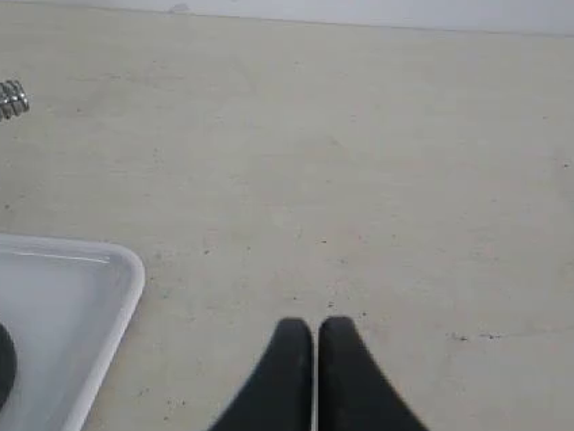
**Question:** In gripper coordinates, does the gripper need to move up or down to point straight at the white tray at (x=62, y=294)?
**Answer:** down

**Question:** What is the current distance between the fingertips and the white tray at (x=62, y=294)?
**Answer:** 28.5 centimetres

